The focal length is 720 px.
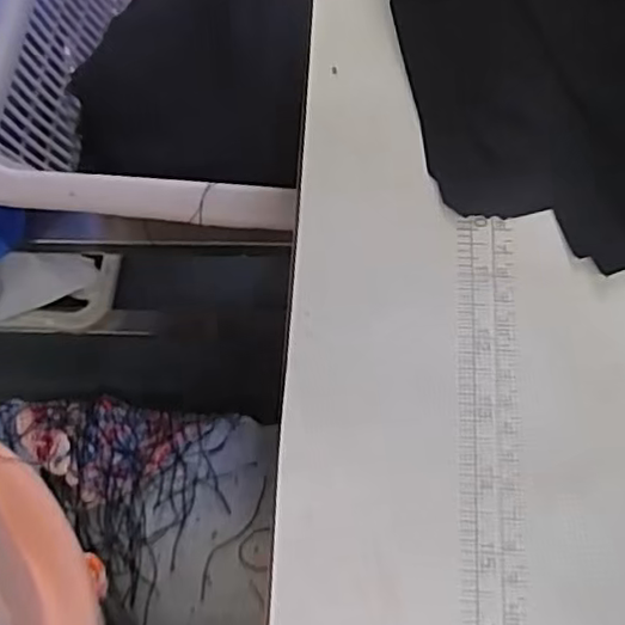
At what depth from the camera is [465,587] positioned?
26.7 cm

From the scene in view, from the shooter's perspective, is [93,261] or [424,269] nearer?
[424,269]

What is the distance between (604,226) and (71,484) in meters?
0.308

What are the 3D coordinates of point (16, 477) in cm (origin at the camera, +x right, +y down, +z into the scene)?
(-15.0, 8.0, 38.4)

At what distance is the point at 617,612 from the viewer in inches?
10.33

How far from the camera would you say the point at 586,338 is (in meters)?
0.283

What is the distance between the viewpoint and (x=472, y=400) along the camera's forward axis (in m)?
0.281

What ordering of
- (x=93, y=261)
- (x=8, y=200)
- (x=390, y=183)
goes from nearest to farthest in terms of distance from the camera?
1. (x=390, y=183)
2. (x=8, y=200)
3. (x=93, y=261)

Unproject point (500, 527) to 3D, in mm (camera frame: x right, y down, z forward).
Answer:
(67, 74, 271)

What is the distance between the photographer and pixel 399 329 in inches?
11.36

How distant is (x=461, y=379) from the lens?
28.3 cm

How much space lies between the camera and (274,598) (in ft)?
0.884

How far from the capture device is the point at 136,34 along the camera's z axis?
0.535 m

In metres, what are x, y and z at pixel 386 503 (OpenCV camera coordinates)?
(0.027, 0.067, 0.276)

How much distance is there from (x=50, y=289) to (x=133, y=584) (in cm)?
56.0

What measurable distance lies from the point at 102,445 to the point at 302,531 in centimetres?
19.7

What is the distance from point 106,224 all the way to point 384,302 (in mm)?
354

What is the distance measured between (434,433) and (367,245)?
77mm

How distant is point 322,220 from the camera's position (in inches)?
11.59

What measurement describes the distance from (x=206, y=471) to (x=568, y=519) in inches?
8.21

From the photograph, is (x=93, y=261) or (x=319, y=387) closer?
(x=319, y=387)

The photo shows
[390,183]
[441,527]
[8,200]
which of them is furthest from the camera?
[8,200]
